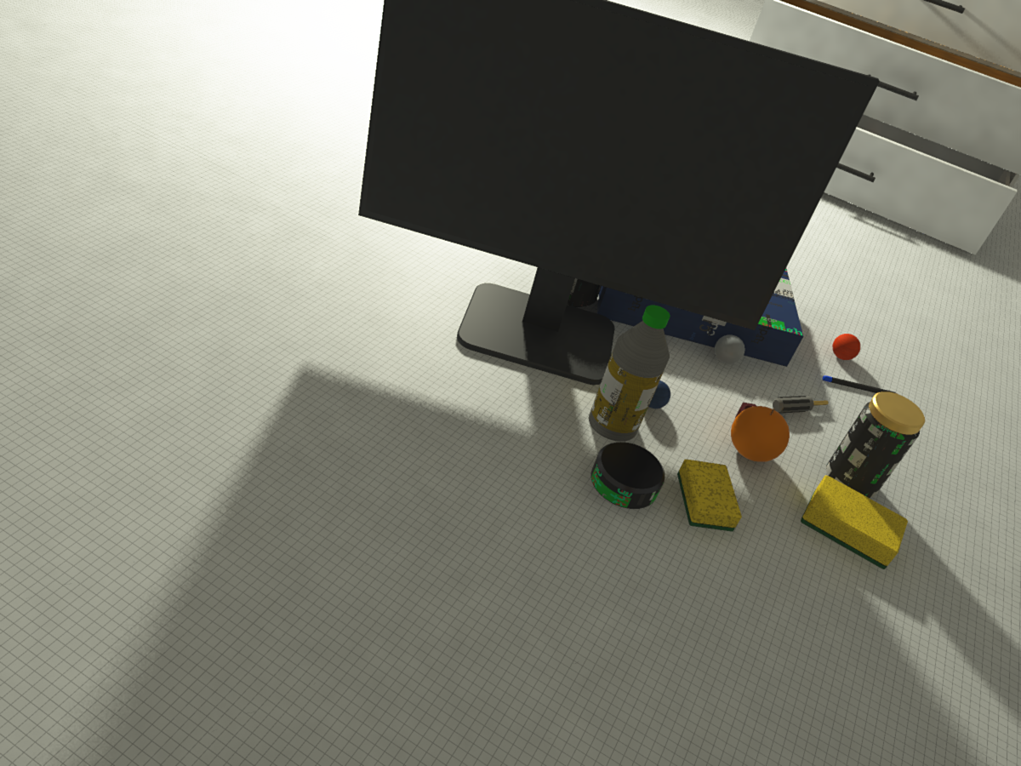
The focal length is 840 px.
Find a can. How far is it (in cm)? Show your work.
Pixel: (627, 475)
Endpoints: (596, 459), (658, 490)
Size in the image = sqrt((658 - 596)^2 + (490 - 459)^2) = 69 px
Physical size: about 8.1 cm
Depth = focal length * physical size / size in the image = 840 * 8.1 / 69 = 98.6 cm
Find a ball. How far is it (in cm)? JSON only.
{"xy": [729, 349], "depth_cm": 125.1}
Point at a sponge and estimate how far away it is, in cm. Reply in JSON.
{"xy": [855, 522], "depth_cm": 101.9}
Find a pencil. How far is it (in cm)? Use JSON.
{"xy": [853, 385], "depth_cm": 130.2}
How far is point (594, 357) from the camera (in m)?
1.200
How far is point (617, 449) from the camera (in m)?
1.022
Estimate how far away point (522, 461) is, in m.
1.021
